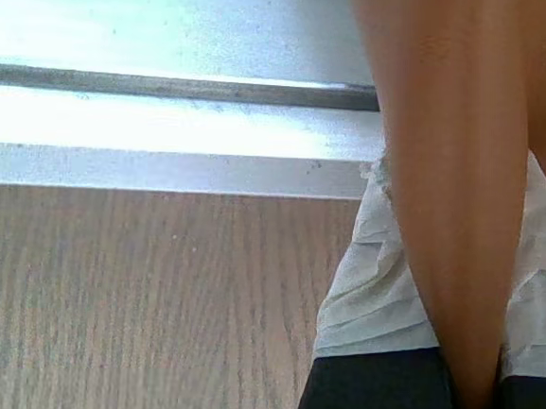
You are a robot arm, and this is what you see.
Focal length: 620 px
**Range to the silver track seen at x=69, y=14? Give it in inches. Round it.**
It's about 8 inches away.

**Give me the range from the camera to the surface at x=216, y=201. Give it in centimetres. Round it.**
Around 28 centimetres.

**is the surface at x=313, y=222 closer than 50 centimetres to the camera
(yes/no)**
yes

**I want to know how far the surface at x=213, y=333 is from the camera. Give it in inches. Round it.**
Depth: 11 inches.

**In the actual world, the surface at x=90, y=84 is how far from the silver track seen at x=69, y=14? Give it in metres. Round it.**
Somewhere around 0.02 metres.

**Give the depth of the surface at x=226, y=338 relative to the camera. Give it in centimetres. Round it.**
It's 28 centimetres away.

